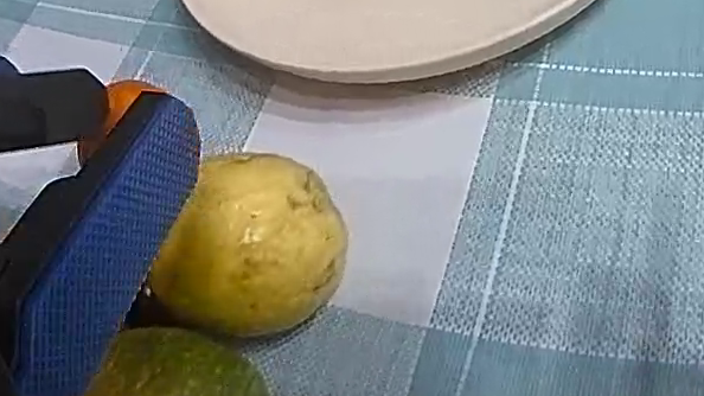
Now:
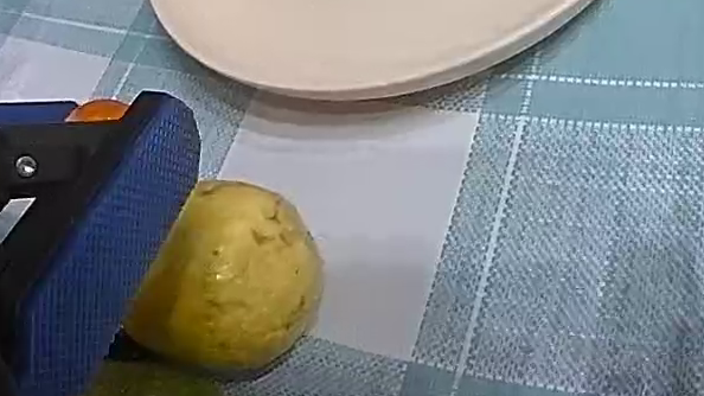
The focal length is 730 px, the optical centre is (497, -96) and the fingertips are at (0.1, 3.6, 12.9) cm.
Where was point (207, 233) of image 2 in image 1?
[240, 200]
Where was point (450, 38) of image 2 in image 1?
[465, 27]
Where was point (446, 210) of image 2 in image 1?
[462, 186]
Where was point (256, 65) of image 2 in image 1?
[280, 49]
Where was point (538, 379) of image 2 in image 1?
[550, 343]
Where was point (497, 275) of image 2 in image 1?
[511, 246]
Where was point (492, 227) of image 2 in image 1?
[506, 201]
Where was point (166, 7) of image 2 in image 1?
out of view
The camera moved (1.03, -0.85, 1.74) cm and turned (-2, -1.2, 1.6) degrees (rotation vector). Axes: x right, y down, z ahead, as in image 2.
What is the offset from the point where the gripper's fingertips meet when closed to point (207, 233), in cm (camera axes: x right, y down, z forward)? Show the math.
Same point in image 1: (240, 200)
Lens distortion: too large to triangulate
Depth by eye ~ 14.6 cm
Right of the camera ~ -6.7 cm
Down from the camera ~ 7.6 cm
From the fingertips = (right, down, depth) - fingertips = (-6.7, 7.6, 14.6) - (0.1, 3.6, 12.9) = (-6.8, 4.0, 1.7) cm
Is that point where the fingertips would close? no
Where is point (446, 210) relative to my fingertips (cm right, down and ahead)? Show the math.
Same point in image 1: (462, 186)
Lens distortion: too large to triangulate
Depth by eye ~ 18.5 cm
Right of the camera ~ -1.4 cm
Down from the camera ~ 8.3 cm
From the fingertips = (right, down, depth) - fingertips = (-1.4, 8.3, 18.5) - (0.1, 3.6, 12.9) = (-1.5, 4.7, 5.6) cm
Is that point where the fingertips would close? no
